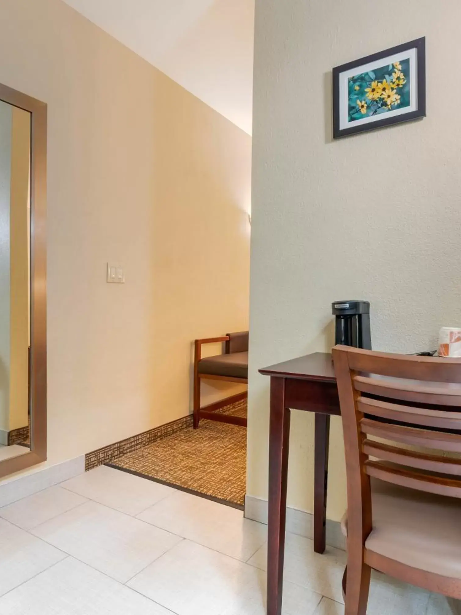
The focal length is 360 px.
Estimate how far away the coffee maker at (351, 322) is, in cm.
138.3
